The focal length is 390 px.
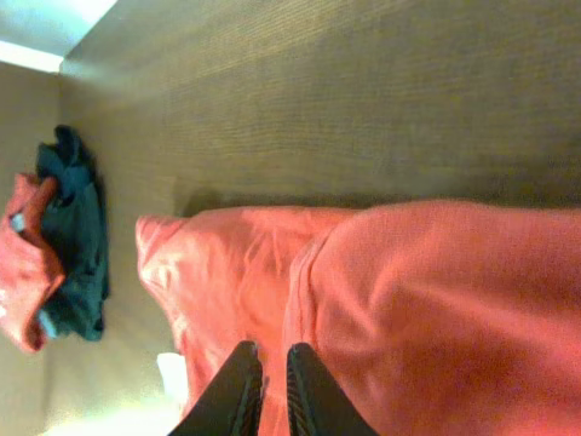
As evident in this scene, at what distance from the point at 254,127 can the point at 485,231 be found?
16.3 centimetres

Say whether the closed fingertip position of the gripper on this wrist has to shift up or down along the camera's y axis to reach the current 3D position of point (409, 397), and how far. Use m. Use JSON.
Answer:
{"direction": "down", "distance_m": 0.034}

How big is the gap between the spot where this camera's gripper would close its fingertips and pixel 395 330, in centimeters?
7.3

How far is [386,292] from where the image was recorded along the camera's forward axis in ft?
0.500

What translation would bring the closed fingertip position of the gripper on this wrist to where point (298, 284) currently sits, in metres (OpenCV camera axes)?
(0.008, -0.004, 0.088)

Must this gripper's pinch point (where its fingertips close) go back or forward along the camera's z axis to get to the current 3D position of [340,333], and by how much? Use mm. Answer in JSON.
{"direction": "forward", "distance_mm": 71}

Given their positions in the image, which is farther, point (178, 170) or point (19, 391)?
point (19, 391)

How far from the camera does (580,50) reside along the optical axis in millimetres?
123

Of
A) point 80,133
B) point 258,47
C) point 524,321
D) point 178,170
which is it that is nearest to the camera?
point 524,321

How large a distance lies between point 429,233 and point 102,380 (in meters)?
0.514

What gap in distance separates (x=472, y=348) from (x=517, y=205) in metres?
0.051

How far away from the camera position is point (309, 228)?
0.196 metres

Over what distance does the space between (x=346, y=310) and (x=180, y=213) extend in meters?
0.213

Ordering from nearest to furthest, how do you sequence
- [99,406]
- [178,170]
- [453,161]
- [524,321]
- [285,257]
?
[524,321], [453,161], [285,257], [178,170], [99,406]

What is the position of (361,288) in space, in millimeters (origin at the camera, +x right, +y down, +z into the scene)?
(28, 29, 160)

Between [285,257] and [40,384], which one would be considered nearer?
[285,257]

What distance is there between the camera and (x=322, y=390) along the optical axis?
0.067m

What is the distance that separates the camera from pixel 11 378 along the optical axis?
2.582 ft

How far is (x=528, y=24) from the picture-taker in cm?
13.4

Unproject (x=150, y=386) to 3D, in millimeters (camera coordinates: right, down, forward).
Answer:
(-138, 166, 379)

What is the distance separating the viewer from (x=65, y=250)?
1.780 ft

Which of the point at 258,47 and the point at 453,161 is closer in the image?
the point at 453,161

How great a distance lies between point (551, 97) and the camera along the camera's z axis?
0.421 ft

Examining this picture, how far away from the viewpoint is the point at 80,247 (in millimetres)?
534

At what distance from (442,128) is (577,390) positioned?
97 millimetres

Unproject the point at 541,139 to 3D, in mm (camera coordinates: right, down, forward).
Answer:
(81, -25, 130)
